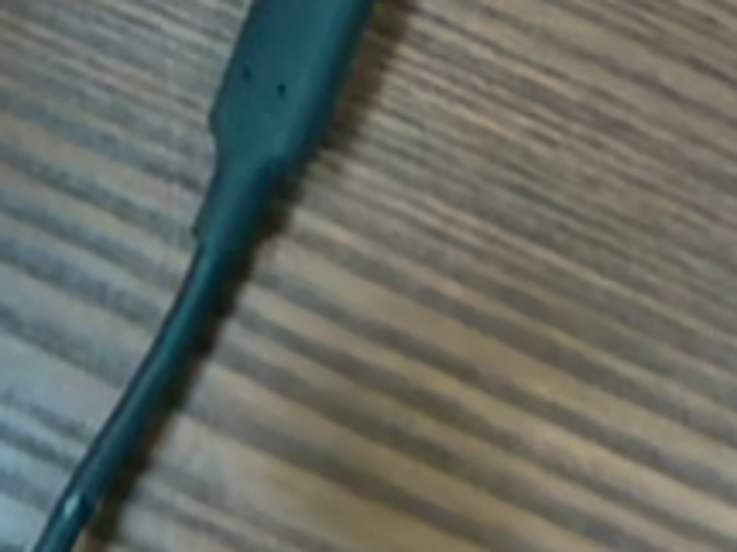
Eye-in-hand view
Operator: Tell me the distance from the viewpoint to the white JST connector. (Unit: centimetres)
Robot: No white JST connector in this image
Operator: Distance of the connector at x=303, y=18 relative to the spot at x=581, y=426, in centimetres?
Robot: 5.3
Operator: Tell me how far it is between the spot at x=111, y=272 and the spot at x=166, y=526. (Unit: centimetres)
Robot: 3.0
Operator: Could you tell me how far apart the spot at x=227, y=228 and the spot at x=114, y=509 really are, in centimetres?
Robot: 3.5
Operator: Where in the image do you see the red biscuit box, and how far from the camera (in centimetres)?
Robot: No red biscuit box in this image
